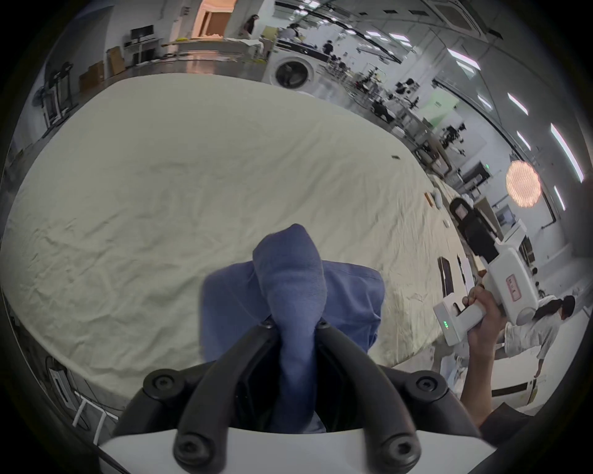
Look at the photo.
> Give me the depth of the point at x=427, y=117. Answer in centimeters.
Roughly 335.5 cm.
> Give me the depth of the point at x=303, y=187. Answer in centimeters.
Roughly 37.1 cm.
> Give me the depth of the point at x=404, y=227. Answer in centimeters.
Roughly 45.8 cm.
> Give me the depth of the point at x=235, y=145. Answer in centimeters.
Roughly 35.8 cm.
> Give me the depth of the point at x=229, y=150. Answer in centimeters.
Roughly 34.5 cm.
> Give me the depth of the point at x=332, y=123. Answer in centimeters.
Roughly 62.4 cm.
